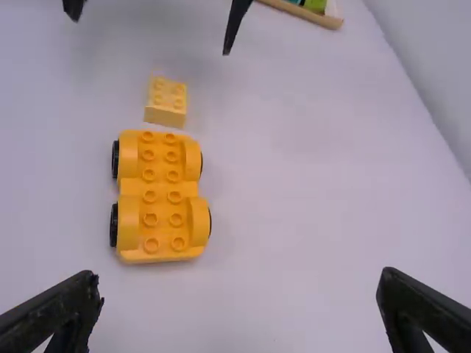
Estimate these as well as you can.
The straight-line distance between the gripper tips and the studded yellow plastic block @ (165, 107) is 17.8 cm.
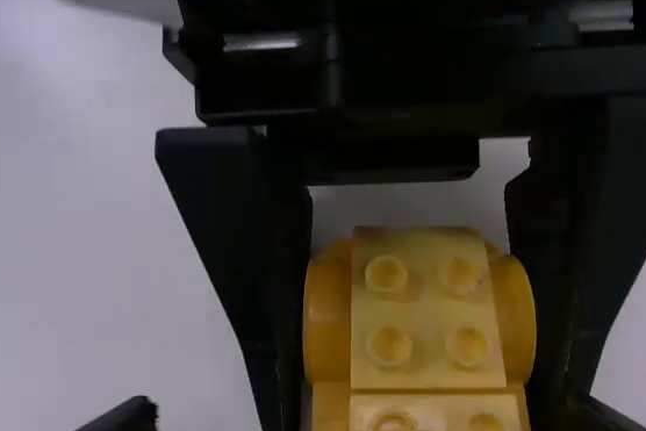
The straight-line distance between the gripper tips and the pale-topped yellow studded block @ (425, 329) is 2.3 cm.
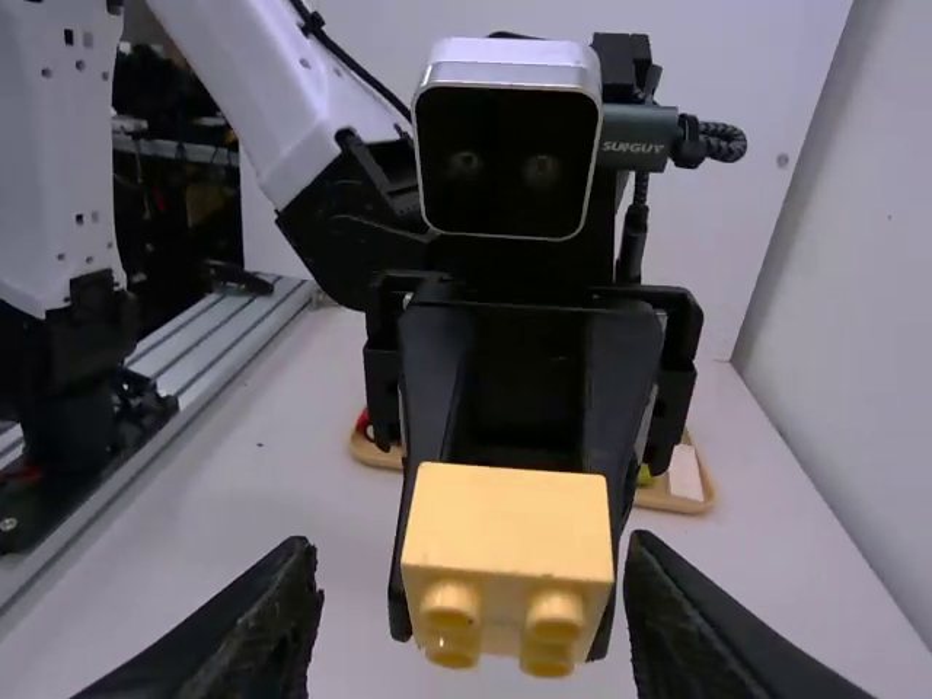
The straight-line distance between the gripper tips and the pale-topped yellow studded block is 1.0 cm.
